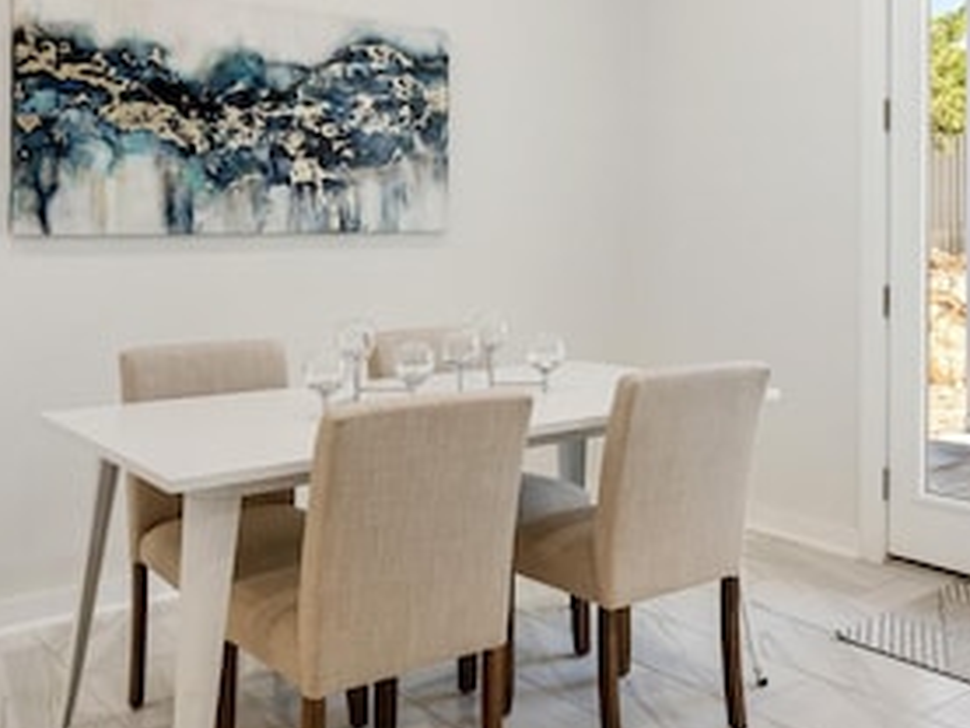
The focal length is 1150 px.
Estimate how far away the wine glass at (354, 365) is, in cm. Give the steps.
Edge pixels: (353, 321), (355, 399)
Physical span ≈ 18.4 cm
Apparent span = √((355 − 353)² + (399 − 321)²) = 78 px
Distance from the camera = focal length × physical span ÷ apparent span = 1150 × 18.4 ÷ 78 = 271.3 cm
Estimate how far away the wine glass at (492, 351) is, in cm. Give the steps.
Edge pixels: (490, 315), (490, 387)
Physical span ≈ 19.3 cm
Apparent span = 387 − 315 = 72 px
Distance from the camera = focal length × physical span ÷ apparent span = 1150 × 19.3 ÷ 72 = 308.3 cm
